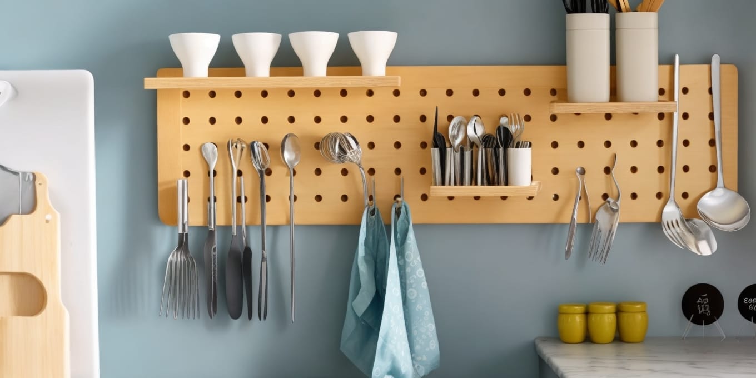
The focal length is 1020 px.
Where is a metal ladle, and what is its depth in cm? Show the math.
Pixel: (721, 197)
Opposite edges: (714, 56), (726, 230)
Size in the image = sqrt((726 - 714)^2 + (230 - 56)^2) = 174 px
Physical size ≈ 29.9 cm
Distance from the camera = focal length * physical size / size in the image = 1020 * 29.9 / 174 = 175.3 cm
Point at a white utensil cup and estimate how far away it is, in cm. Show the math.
Pixel: (637, 56)
Opposite edges: (637, 12), (637, 101)
Size in the image = 101 - 12 = 89 px
Physical size ≈ 14.8 cm
Distance from the camera = focal length * physical size / size in the image = 1020 * 14.8 / 89 = 169.6 cm
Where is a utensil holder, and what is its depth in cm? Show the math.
Pixel: (588, 58)
Opposite edges: (587, 14), (588, 101)
Size in the image = sqrt((588 - 587)^2 + (101 - 14)^2) = 87 px
Physical size ≈ 14.4 cm
Distance from the camera = focal length * physical size / size in the image = 1020 * 14.4 / 87 = 168.8 cm
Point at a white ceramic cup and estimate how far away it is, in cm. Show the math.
Pixel: (373, 50)
Opposite edges: (371, 30), (376, 75)
Size in the image = sqrt((376 - 371)^2 + (75 - 30)^2) = 45 px
Physical size ≈ 7.4 cm
Distance from the camera = focal length * physical size / size in the image = 1020 * 7.4 / 45 = 167.7 cm
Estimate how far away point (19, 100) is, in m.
1.74
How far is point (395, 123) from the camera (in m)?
1.77
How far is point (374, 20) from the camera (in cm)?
178.4
